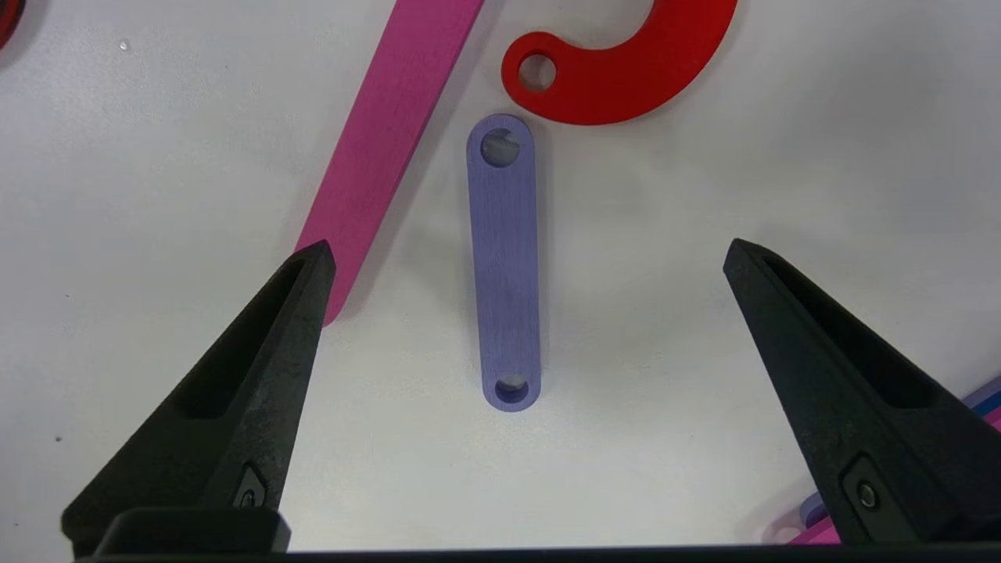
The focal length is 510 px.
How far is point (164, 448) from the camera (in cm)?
7.0
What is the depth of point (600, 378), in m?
0.161
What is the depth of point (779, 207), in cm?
14.3
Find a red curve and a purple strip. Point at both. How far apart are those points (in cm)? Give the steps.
Red curve: pixel (626, 70), depth ≈ 12.6 cm
Purple strip: pixel (504, 266), depth ≈ 14.3 cm
Difference in the image plane ≈ 5.7 cm
Depth difference = 14.3 - 12.6 = 1.7 cm
Straight-line distance = sqrt(difference in the image plane^2 + depth difference^2) = sqrt(5.7^2 + 1.7^2) = 5.9 cm
